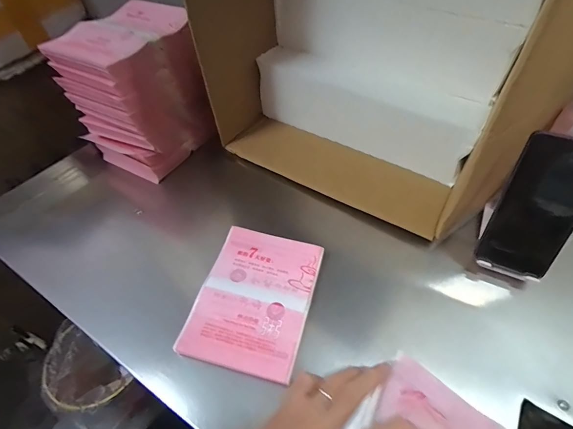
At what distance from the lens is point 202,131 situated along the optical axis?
1.808 feet

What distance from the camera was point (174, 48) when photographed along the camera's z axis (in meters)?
0.45

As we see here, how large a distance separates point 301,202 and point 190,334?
265 millimetres

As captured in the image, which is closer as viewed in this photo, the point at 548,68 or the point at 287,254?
the point at 548,68

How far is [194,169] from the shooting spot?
1.889ft

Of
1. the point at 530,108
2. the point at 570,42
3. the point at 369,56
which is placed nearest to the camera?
the point at 570,42

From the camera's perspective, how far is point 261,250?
43.5cm

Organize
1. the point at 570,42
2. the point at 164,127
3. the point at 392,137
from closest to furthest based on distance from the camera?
the point at 570,42
the point at 164,127
the point at 392,137

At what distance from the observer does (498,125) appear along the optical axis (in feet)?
0.98

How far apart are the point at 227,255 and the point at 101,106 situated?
26.1 cm

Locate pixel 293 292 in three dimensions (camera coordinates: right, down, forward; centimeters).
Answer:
(0.9, 9.0, 39.5)

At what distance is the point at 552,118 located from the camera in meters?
0.38

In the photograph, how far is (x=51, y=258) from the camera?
74.9 centimetres

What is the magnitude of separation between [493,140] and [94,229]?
2.425ft

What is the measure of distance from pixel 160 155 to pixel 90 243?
0.36m

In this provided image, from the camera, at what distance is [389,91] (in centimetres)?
70.3

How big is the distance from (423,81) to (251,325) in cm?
60.7

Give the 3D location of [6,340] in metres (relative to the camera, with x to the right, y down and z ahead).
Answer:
(-0.688, 0.310, 0.868)

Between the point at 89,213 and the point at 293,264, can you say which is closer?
the point at 293,264

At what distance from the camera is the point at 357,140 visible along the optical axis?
30.04 inches

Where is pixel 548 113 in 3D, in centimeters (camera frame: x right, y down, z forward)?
(29.4, -11.3, 36.3)

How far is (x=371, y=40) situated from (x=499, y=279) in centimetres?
47.2

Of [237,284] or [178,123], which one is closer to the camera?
[237,284]
